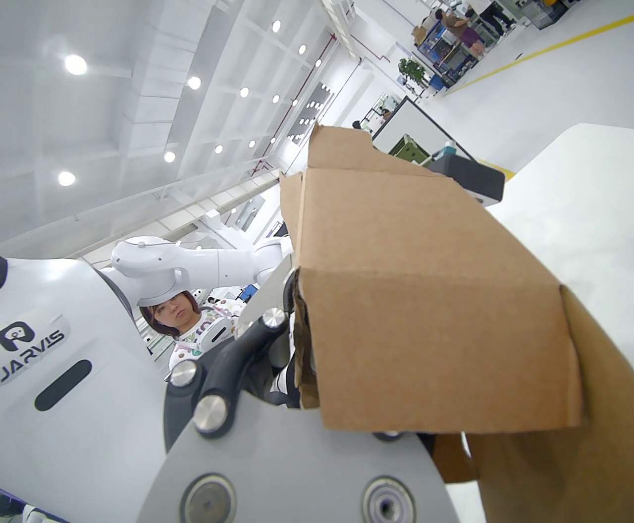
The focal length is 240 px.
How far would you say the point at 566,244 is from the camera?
10.64 inches

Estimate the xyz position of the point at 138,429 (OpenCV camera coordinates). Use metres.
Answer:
(-0.253, 0.264, 0.311)

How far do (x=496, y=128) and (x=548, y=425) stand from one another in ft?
7.277

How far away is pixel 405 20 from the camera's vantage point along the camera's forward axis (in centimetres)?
361.8

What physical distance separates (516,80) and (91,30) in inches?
177.56

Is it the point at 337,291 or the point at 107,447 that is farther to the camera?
the point at 107,447

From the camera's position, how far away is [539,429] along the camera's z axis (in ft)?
0.165

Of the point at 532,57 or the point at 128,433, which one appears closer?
the point at 128,433

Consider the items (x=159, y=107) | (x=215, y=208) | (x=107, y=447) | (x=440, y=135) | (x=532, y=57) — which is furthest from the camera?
(x=215, y=208)

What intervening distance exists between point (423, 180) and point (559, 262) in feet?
0.956

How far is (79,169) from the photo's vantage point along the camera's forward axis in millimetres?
3332

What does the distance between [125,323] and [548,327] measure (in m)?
0.471

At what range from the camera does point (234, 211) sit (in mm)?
5908

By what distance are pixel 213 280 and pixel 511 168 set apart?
5.267ft

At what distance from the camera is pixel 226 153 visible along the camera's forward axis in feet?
18.405

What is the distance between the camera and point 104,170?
3688mm

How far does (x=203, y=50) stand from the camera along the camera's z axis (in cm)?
380.4

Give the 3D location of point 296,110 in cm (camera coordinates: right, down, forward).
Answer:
(-44.7, -347.4, 596.9)

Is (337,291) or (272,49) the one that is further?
(272,49)

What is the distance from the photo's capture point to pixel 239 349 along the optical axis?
0.239 feet

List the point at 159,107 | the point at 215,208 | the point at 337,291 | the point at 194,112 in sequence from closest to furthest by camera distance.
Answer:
the point at 337,291 → the point at 159,107 → the point at 194,112 → the point at 215,208

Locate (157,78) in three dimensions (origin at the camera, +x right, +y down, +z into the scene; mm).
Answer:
(-2438, -2610, 3490)

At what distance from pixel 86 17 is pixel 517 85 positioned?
14.560ft
